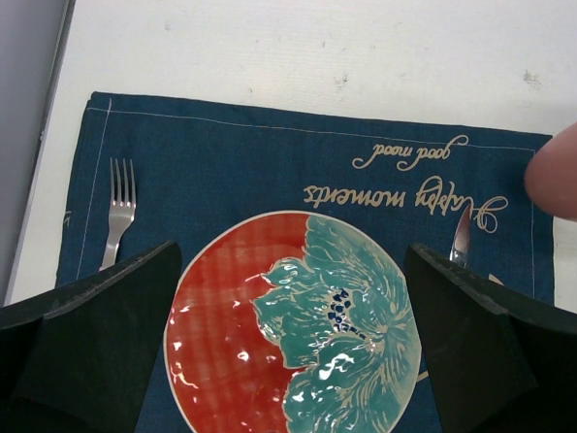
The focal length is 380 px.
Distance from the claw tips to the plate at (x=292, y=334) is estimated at 20.4 centimetres.
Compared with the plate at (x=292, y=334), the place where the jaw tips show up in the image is higher.
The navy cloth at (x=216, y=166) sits 23.4 centimetres from the gripper's fingertips.
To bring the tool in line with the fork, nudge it left.
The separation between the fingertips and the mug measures 22.1 centimetres.
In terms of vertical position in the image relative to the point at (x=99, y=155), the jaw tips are further down.
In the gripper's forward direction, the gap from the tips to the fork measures 14.9 centimetres.
